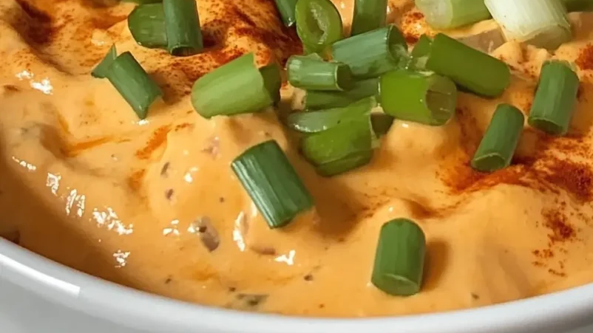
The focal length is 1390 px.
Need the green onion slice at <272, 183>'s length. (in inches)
0.5 in
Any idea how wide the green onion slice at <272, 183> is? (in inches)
0.3 in
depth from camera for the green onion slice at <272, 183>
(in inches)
7.9 in
